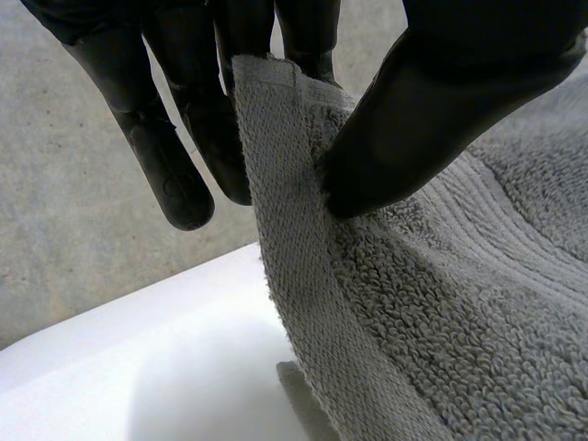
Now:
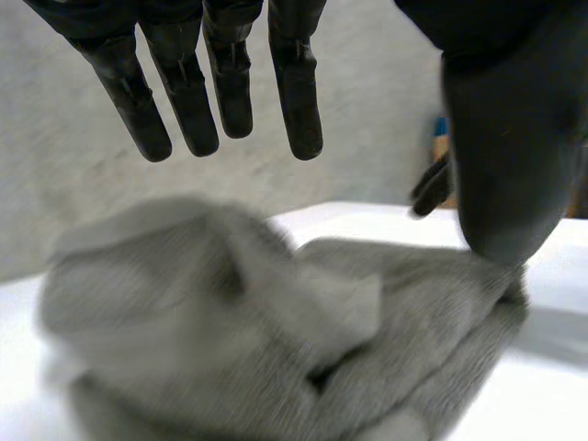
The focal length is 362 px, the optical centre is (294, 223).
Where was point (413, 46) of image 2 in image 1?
out of view
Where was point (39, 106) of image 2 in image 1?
[352, 35]
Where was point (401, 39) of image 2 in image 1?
out of view
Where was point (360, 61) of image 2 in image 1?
out of view
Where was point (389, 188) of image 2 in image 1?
out of view
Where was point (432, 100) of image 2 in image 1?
out of view
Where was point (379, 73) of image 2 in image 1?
out of view
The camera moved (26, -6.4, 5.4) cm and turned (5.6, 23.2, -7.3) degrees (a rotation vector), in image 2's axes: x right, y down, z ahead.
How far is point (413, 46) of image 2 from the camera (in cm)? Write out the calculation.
In image 1: out of view, so can't triangulate
Depth by eye ≈ 116.6 cm
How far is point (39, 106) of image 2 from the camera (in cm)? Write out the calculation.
In image 1: (352, 35)
Lens distortion: small
Corrected for the turn = (352, 35) rotated by (-5.6, -23.2, 7.3) degrees = (225, 76)
Parallax in x = 225 − 39 = 186 px
Pixels from centre = 225 − 294 = -69 px
Depth = (focal length × move right − pixels from centre × move ahead) ÷ parallax = (362 × 26 − (-69) × 5.4) ÷ 186 = (9412 − (-372.6)) ÷ 186 = 9784.6 ÷ 186 = 52.6 cm
